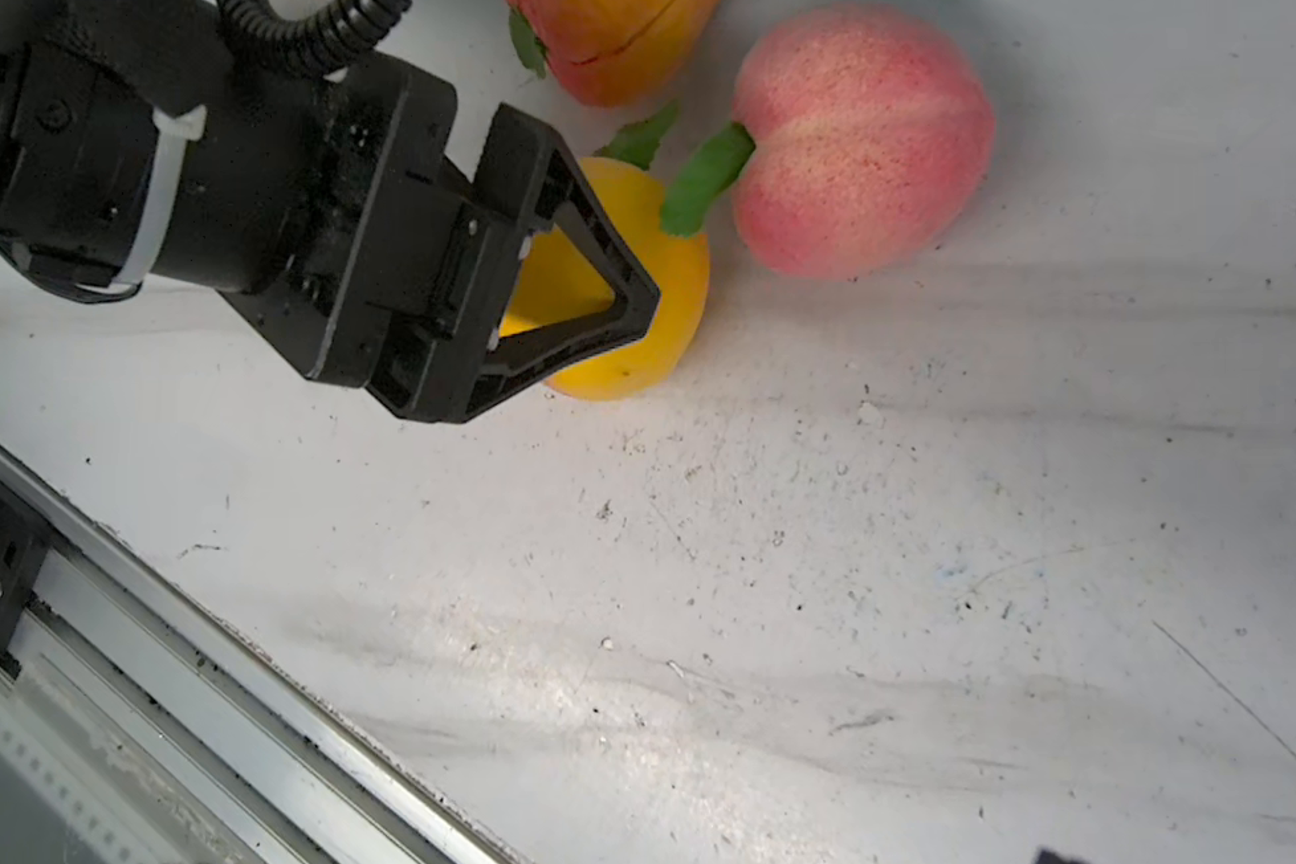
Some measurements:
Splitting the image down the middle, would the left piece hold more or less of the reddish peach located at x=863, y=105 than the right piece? less
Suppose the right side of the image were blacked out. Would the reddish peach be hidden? yes
